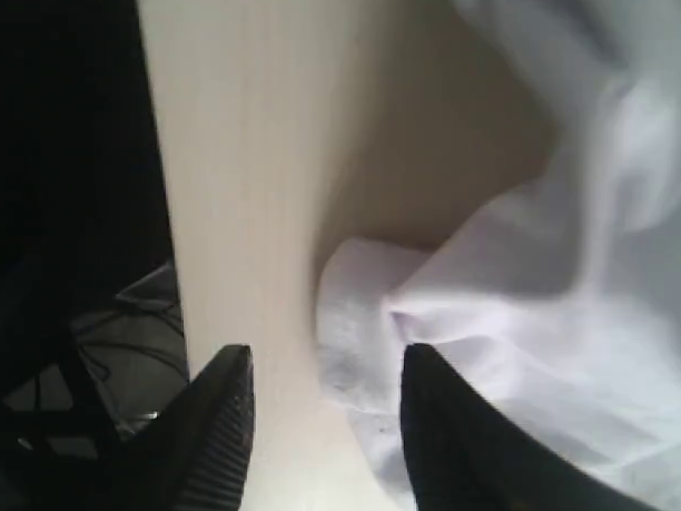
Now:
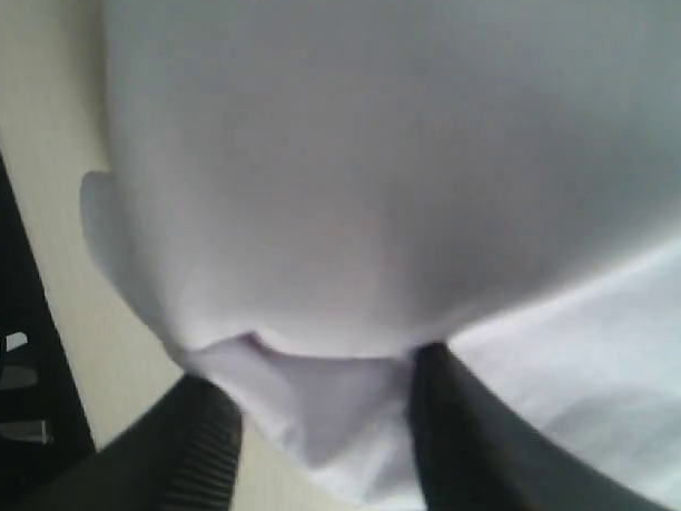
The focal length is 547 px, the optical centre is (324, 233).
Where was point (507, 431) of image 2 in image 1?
on the gripper
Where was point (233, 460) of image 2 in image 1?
on the gripper
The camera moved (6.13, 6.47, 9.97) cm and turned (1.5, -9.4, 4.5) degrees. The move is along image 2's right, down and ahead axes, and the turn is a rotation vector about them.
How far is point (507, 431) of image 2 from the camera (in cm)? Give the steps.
In image 1: it moves with the camera, so can't triangulate
Depth by eye ≈ 8.2 cm
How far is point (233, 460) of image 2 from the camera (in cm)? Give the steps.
In image 1: it moves with the camera, so can't triangulate
Depth by eye ≈ 11.8 cm
